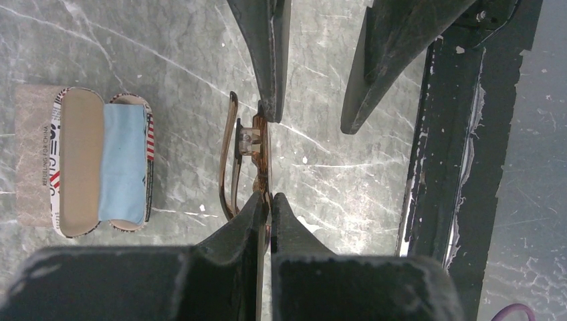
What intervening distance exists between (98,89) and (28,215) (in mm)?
163

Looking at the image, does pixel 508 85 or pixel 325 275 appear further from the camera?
pixel 508 85

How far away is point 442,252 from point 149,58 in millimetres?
447

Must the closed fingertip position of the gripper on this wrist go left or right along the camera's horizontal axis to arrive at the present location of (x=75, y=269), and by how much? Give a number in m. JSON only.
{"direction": "left", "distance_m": 0.017}

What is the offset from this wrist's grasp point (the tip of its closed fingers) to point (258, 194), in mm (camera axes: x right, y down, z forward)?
(-5, -3, -18)

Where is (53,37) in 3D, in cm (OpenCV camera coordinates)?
(-27.5, -14.9, 34.2)

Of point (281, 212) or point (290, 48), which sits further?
point (290, 48)

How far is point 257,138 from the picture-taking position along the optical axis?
117 mm

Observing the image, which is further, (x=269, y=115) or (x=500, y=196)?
(x=500, y=196)

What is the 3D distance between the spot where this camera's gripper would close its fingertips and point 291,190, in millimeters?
219

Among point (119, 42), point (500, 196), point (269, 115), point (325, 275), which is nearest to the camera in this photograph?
point (325, 275)

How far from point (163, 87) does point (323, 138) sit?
0.206 m

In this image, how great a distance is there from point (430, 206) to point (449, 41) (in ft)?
0.687

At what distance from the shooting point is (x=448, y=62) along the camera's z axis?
358 mm

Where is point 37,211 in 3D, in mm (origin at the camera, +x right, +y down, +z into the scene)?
(-279, 56, 324)

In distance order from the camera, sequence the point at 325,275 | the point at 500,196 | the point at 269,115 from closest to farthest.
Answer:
1. the point at 325,275
2. the point at 269,115
3. the point at 500,196

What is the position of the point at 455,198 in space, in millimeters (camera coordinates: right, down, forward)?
(224, 47, 372)

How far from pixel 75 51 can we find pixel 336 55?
31.6cm

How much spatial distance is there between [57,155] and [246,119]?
199 mm

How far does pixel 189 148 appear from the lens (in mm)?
358

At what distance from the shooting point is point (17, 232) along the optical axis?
35.9cm

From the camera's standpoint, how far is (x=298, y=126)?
36.0 cm

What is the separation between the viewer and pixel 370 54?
0.294 feet

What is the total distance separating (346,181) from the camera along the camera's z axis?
36.8 cm

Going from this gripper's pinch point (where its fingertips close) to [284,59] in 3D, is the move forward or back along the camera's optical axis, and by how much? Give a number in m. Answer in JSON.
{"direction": "back", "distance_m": 0.058}

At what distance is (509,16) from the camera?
13.69 inches

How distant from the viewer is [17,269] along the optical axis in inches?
14.32
